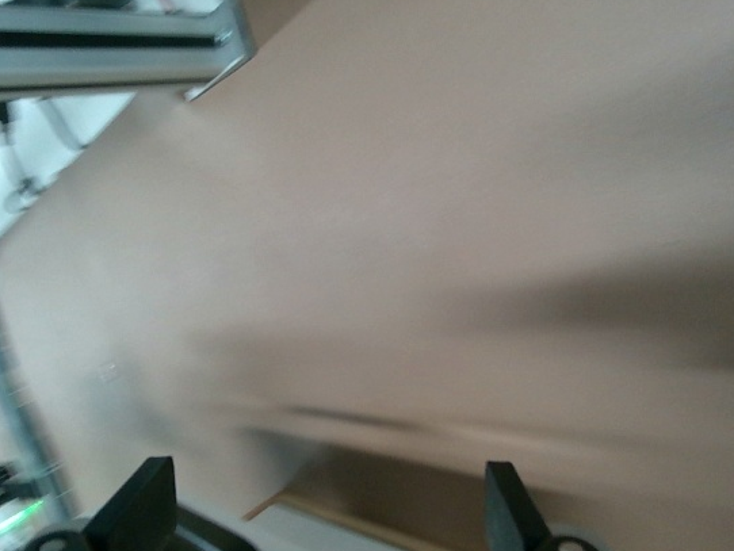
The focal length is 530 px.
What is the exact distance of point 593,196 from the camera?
0.240 metres

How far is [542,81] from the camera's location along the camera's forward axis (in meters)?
0.242

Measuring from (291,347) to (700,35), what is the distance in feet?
1.134

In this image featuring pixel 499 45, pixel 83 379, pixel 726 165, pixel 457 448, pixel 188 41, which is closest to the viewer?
pixel 726 165

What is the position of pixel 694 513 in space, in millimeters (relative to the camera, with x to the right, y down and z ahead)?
(158, 116, 250)

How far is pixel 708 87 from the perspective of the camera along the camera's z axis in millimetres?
200

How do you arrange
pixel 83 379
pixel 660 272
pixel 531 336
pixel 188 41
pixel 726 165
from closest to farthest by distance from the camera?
pixel 726 165, pixel 660 272, pixel 531 336, pixel 188 41, pixel 83 379

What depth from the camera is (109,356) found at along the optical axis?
2.534 ft

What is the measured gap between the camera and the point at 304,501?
503 mm

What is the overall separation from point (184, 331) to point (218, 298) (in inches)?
3.92

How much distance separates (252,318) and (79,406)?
0.692 meters

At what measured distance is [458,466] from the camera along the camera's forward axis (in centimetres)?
34.9

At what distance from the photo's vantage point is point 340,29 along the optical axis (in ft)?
1.027

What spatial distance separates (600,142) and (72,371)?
0.965 meters

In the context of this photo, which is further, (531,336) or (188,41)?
(188,41)

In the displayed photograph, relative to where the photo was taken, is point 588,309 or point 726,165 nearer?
point 726,165

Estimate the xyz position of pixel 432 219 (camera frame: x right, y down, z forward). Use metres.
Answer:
(0.038, -0.032, 0.307)

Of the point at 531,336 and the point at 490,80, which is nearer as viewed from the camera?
the point at 490,80

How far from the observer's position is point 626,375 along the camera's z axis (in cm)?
25.4

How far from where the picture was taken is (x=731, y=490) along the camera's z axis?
0.235 metres

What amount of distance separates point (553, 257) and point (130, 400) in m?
0.691

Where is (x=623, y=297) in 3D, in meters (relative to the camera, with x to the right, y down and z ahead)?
(0.120, 0.010, 0.244)

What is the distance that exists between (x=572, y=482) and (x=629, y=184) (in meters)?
0.169
